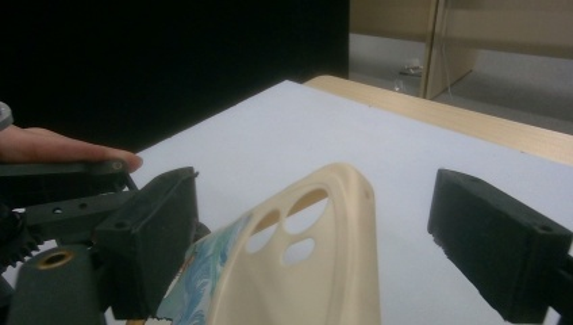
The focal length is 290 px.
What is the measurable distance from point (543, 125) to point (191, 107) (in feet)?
5.181

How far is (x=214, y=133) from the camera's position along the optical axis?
0.448 m

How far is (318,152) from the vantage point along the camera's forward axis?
1.227ft

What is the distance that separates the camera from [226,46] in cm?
102.4

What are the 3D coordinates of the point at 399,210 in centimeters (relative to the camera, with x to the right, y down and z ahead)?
(10.8, 4.6, 28.0)

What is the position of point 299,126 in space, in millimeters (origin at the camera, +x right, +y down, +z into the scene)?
(19, -53, 430)

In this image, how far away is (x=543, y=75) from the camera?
1.741 meters

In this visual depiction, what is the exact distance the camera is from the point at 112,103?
776 mm

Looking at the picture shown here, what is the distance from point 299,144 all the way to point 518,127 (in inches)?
11.40

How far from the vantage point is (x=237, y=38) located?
41.34 inches

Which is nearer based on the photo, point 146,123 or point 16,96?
point 16,96

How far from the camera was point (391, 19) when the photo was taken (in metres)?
1.622

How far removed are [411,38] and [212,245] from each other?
5.824ft

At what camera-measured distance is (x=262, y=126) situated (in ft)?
1.458

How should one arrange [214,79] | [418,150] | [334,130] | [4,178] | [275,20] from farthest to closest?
1. [275,20]
2. [214,79]
3. [334,130]
4. [418,150]
5. [4,178]

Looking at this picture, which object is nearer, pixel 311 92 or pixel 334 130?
pixel 334 130

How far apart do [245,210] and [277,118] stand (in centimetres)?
19.1

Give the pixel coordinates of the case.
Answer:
[318, 249]
